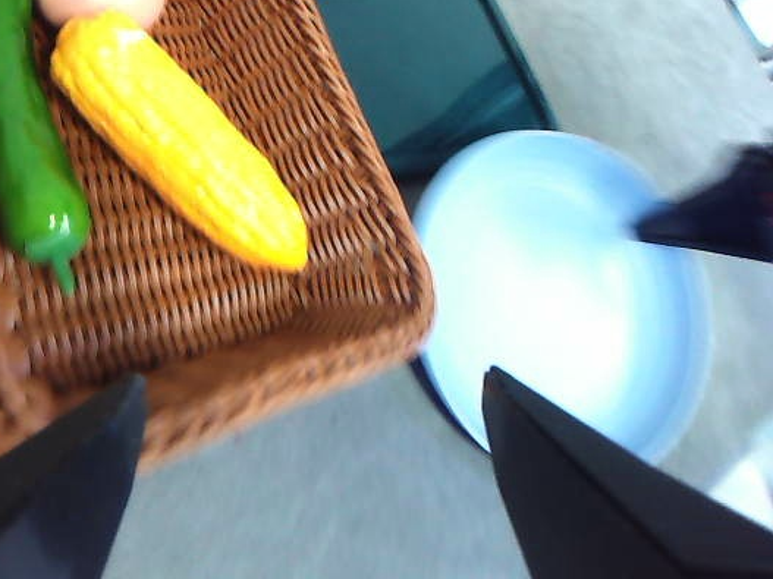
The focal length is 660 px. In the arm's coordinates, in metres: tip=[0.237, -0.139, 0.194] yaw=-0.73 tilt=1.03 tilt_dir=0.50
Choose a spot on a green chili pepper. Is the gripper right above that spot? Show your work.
Green chili pepper: pixel (35, 197)
Spot straight below the gripper: (93, 532)
Error right in the image ≈ -0.052 m
Error up in the image ≈ 0.102 m
Image right, in the arm's axes = (cos(yaw), sin(yaw)) = (cos(-0.73), sin(-0.73)) = (0.745, -0.667)
Image up, in the arm's axes = (-sin(yaw), cos(yaw)) = (0.667, 0.745)
Move = error right × image right + error up × image up = -0.052 × (0.745, -0.667) + 0.102 × (0.667, 0.745) = (0.029, 0.111) m
Target = tip + move = (0.237, -0.139) + (0.029, 0.111) = (0.266, -0.028) m
Distance to move = √(0.029² + 0.111²) = 0.115 m
Lined up (within 0.02 m)? 0.115 ≥ 0.02, so no
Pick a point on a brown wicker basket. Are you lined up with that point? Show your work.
Brown wicker basket: pixel (232, 340)
Spot straight below the gripper: (93, 532)
Error right in the image ≈ 0.046 m
Error up in the image ≈ 0.082 m
Image right, in the arm's axes = (cos(yaw), sin(yaw)) = (cos(-0.73), sin(-0.73)) = (0.745, -0.667)
Image up, in the arm's axes = (-sin(yaw), cos(yaw)) = (0.667, 0.745)
Move = error right × image right + error up × image up = 0.046 × (0.745, -0.667) + 0.082 × (0.667, 0.745) = (0.089, 0.030) m
Target = tip + move = (0.237, -0.139) + (0.089, 0.030) = (0.326, -0.109) m
Distance to move = √(0.089² + 0.030²) = 0.094 m
Lined up (within 0.02 m)? 0.094 ≥ 0.02, so no
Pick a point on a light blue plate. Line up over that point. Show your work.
Light blue plate: pixel (550, 293)
Spot straight below the gripper: (93, 532)
Error right in the image ≈ 0.275 m
Error up in the image ≈ 0.167 m
Image right, in the arm's axes = (cos(yaw), sin(yaw)) = (cos(-0.73), sin(-0.73)) = (0.745, -0.667)
Image up, in the arm's axes = (-sin(yaw), cos(yaw)) = (0.667, 0.745)
Move = error right × image right + error up × image up = 0.275 × (0.745, -0.667) + 0.167 × (0.667, 0.745) = (0.316, -0.059) m
Target = tip + move = (0.237, -0.139) + (0.316, -0.059) = (0.553, -0.198) m
Distance to move = √(0.316² + (-0.059)²) = 0.321 m
Lined up already (within 0.02 m)? 0.321 ≥ 0.02, so no
